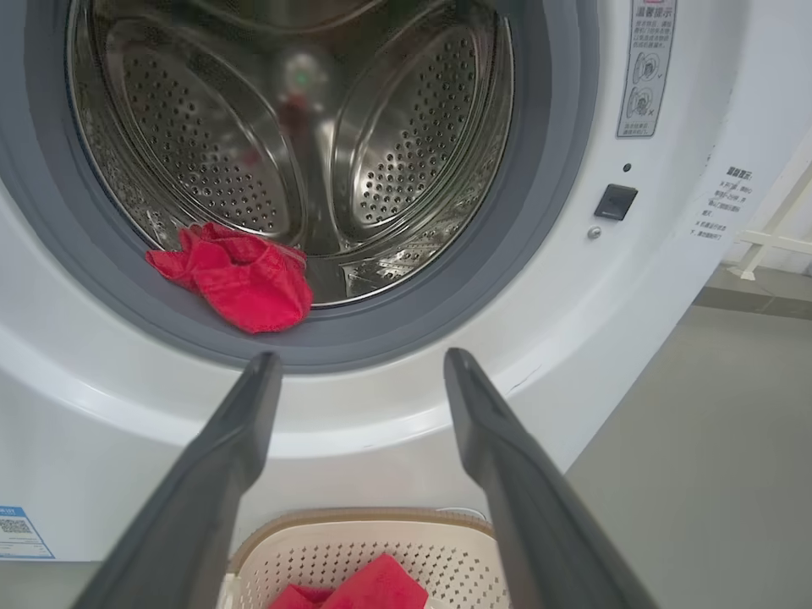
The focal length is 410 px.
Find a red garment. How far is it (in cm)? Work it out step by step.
Position in the image: (235, 267)
Edges: (157, 250), (310, 304)
Apparent size = sqrt((310 - 157)**2 + (304 - 250)**2) = 162 px
Real size ~ 12.9 cm
Depth = focal length * real size / apparent size = 410 * 12.9 / 162 = 32.6 cm
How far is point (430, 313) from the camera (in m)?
0.31
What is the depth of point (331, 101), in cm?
52.7
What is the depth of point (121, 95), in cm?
50.8
